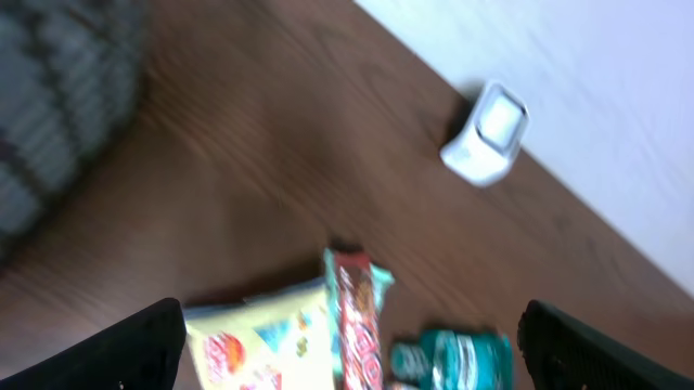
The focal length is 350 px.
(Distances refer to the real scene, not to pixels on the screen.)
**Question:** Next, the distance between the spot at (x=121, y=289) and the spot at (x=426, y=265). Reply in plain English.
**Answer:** Straight-line distance, the spot at (x=121, y=289) to the spot at (x=426, y=265): 34.4 centimetres.

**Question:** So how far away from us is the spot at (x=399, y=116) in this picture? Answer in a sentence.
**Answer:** The distance between the lens and the spot at (x=399, y=116) is 51.8 centimetres.

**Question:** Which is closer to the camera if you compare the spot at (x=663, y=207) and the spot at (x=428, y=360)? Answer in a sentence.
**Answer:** Looking at the spot at (x=663, y=207) and the spot at (x=428, y=360), the camera sits closer to the spot at (x=428, y=360).

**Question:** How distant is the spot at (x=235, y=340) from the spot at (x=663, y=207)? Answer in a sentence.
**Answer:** Measured in 3D, the distance from the spot at (x=663, y=207) to the spot at (x=235, y=340) is 73.8 centimetres.

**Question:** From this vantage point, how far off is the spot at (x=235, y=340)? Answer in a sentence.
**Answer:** Along the camera's viewing axis, the spot at (x=235, y=340) is 30.5 centimetres out.

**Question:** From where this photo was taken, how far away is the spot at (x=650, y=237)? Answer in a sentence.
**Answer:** Along the camera's viewing axis, the spot at (x=650, y=237) is 69.7 centimetres out.

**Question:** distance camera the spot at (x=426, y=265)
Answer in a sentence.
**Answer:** From the lens, the spot at (x=426, y=265) is about 47.0 centimetres away.

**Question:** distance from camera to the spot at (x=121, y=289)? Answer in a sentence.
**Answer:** The distance from the camera to the spot at (x=121, y=289) is 30.9 centimetres.

